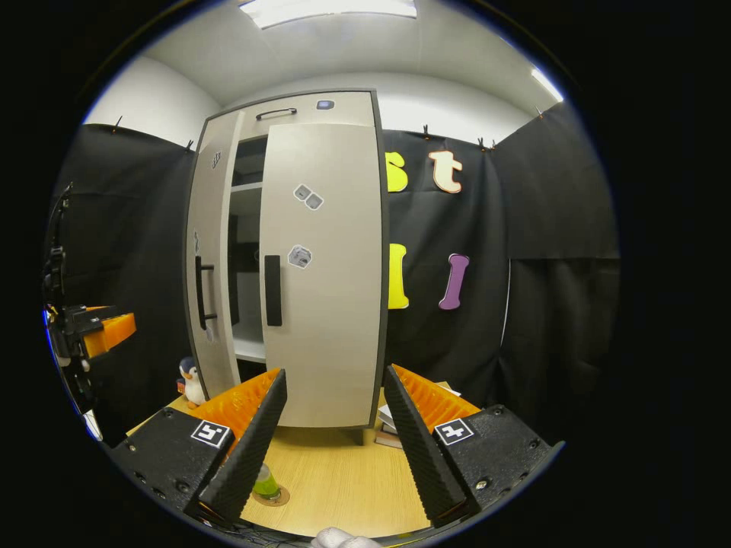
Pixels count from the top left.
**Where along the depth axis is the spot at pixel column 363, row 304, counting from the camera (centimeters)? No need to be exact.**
Approximately 46 centimeters.

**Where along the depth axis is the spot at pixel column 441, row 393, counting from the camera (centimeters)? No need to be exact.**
Approximately 11 centimeters.

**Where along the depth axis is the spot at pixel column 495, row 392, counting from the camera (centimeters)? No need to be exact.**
Approximately 98 centimeters.

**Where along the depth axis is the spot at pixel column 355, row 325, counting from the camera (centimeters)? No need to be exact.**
Approximately 46 centimeters.

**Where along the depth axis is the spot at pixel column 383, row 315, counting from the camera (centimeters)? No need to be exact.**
Approximately 48 centimeters.

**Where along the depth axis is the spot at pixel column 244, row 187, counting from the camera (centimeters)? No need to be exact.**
Approximately 47 centimeters.

